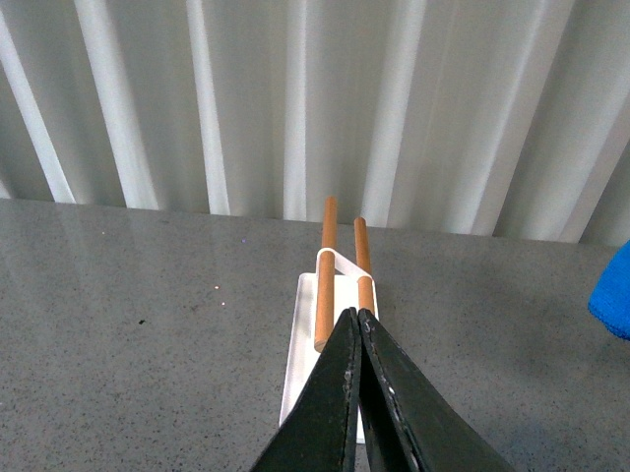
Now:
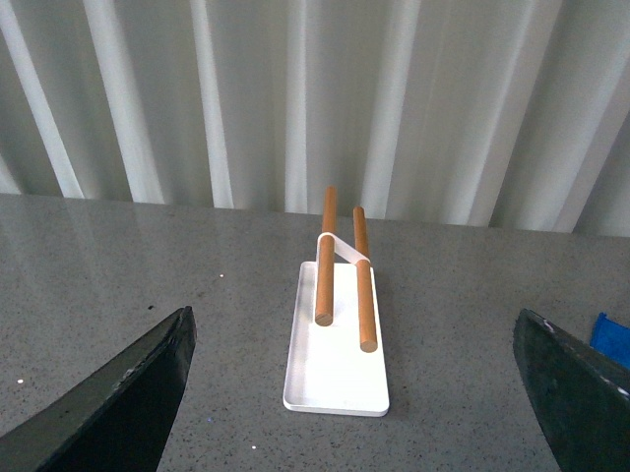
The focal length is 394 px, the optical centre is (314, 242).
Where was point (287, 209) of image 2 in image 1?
[286, 217]
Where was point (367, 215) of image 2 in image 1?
[369, 224]
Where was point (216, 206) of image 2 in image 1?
[212, 212]
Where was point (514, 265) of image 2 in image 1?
[519, 277]
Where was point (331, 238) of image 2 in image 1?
[331, 254]
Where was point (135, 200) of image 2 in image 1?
[128, 205]
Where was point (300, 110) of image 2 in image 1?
[300, 115]
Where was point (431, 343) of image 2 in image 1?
[435, 362]
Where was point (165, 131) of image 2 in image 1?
[160, 135]
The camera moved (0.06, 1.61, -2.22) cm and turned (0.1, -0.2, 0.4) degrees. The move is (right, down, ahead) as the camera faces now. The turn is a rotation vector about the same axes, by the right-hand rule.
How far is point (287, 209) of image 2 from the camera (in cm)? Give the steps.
Match in image 1: (286, 217)
Lens distortion: small
Without the rotation = (286, 217) rotated by (-0.1, 0.2, -0.4) degrees = (287, 218)
Parallax in y = 218 − 209 = 9 px, too small to triangulate
Depth ≈ 75.7 cm
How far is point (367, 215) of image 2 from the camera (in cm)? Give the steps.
Match in image 1: (369, 224)
Lens distortion: small
Without the rotation = (369, 224) rotated by (-0.1, 0.2, -0.4) degrees = (370, 224)
Parallax in y = 224 − 215 = 9 px, too small to triangulate
Depth ≈ 75.1 cm
